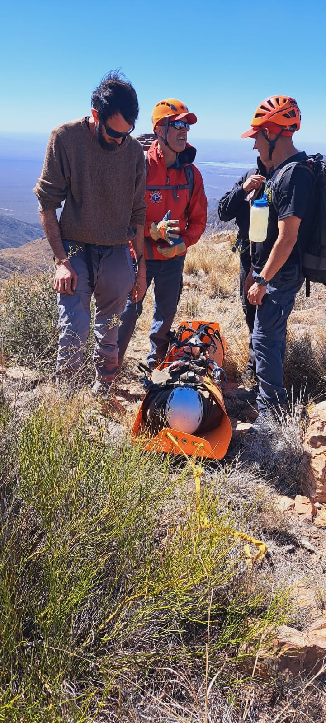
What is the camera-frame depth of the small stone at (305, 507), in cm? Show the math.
Edge pixels: (305, 496), (305, 521)
Real size parallel to the image plane ≈ 15.4 cm
Size in pixels = 521 - 496 = 25 px
Focal length ≈ 460 px
Distance from the camera = focal length × real size / size in pixels = 460 × 15.4 / 25 = 283.4 cm
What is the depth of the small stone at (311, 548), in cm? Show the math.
Edge pixels: (300, 540), (320, 556)
Real size parallel to the image plane ≈ 13.8 cm
Size in pixels = √((320 - 300)² + (556 - 540)²) = 26 px
Distance from the camera = focal length × real size / size in pixels = 460 × 13.8 / 26 = 244.2 cm
